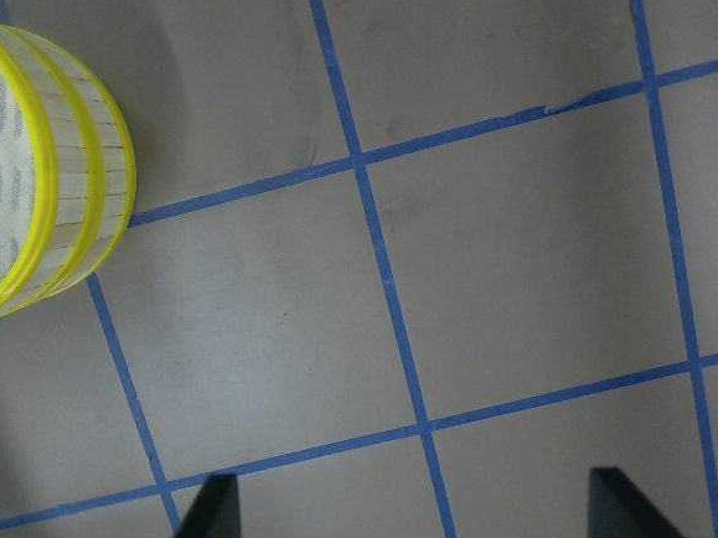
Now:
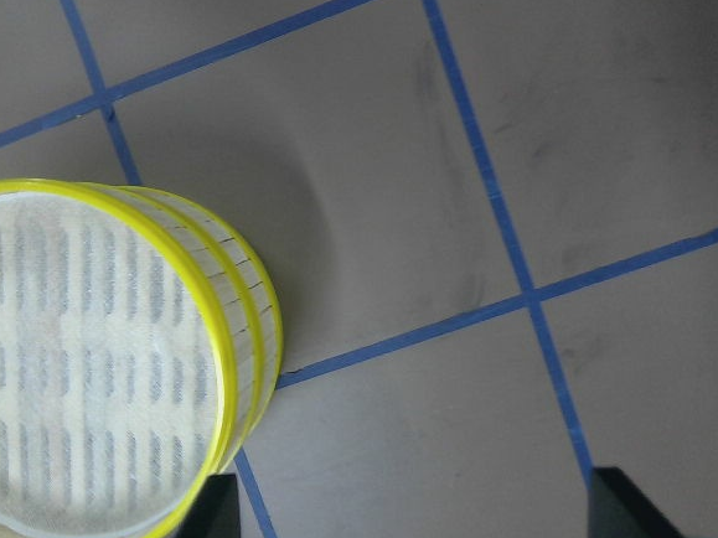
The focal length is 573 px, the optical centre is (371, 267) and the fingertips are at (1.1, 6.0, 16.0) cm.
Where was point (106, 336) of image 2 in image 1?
out of view
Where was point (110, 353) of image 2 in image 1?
out of view
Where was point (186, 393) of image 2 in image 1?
[23, 199]
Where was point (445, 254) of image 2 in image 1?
[285, 115]
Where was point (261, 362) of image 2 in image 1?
[98, 185]
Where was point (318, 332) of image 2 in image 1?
[168, 178]
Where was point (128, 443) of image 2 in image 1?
out of view
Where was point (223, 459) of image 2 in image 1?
[52, 265]
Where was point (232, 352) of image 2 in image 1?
[54, 158]
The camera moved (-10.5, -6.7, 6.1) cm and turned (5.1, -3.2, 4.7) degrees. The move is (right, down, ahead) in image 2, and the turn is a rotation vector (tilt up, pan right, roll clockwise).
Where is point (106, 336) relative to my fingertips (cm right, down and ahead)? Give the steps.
Same point in image 1: out of view, so can't triangulate
Depth: about 34.1 cm
Right of the camera = (x - centre x) * depth / focal length = (106 - 371) * 34.1 / 573 = -15.8 cm
Down from the camera = (y - centre y) * depth / focal length = (336 - 267) * 34.1 / 573 = 4.1 cm
From the fingertips = (right, down, depth) - fingertips = (-15.8, 4.1, 34.1) - (1.1, 6.0, 16.0) = (-16.9, -1.9, 18.1) cm
Between the fingers? no
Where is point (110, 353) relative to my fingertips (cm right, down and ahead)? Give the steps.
Same point in image 1: out of view, so can't triangulate
Depth: about 34.1 cm
Right of the camera = (x - centre x) * depth / focal length = (110 - 371) * 34.1 / 573 = -15.5 cm
Down from the camera = (y - centre y) * depth / focal length = (353 - 267) * 34.1 / 573 = 5.1 cm
From the fingertips = (right, down, depth) - fingertips = (-15.5, 5.1, 34.1) - (1.1, 6.0, 16.0) = (-16.6, -0.9, 18.1) cm
Between the fingers? no
